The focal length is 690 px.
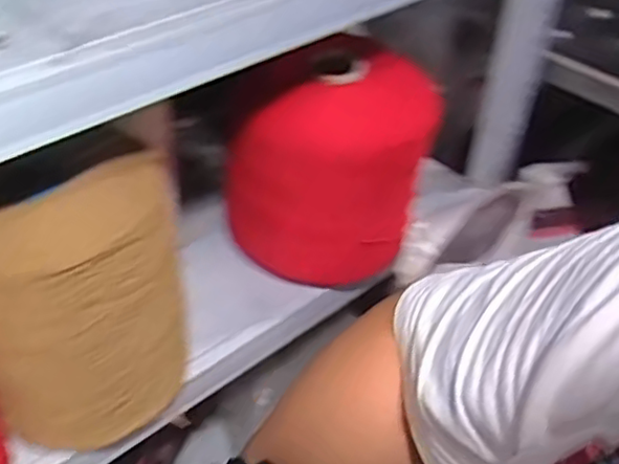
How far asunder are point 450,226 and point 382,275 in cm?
11.9

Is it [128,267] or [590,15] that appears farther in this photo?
[590,15]

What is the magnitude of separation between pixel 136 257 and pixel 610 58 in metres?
0.934

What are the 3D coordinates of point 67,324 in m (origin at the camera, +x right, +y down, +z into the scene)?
(-0.223, 0.085, 0.626)

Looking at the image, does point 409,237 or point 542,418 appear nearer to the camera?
point 542,418

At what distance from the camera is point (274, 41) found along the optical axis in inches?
26.95

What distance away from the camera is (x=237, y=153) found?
83.5 centimetres

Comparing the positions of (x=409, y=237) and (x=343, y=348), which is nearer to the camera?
(x=343, y=348)

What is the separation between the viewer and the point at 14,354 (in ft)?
2.069

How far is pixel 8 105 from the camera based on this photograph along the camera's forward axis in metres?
0.509

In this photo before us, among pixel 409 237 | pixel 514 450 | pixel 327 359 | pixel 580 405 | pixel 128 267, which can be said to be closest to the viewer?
pixel 580 405

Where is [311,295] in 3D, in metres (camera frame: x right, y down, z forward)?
(0.002, 0.089, 0.967)

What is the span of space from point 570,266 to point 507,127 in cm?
102.6

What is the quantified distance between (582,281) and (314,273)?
0.694 meters

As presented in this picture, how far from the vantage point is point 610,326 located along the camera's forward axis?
0.234m

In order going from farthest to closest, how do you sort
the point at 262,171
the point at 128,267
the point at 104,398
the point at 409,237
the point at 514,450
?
the point at 409,237 > the point at 262,171 > the point at 104,398 > the point at 128,267 > the point at 514,450

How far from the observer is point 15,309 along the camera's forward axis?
0.599m

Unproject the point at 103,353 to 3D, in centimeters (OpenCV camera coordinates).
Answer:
(-20.3, 11.9, 67.1)

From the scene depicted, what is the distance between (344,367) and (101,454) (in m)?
0.518

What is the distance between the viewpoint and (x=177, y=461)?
1250 millimetres

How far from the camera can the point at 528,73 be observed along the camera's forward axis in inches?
45.86

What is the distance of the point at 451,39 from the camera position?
132.5 cm

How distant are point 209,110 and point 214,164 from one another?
0.130 metres
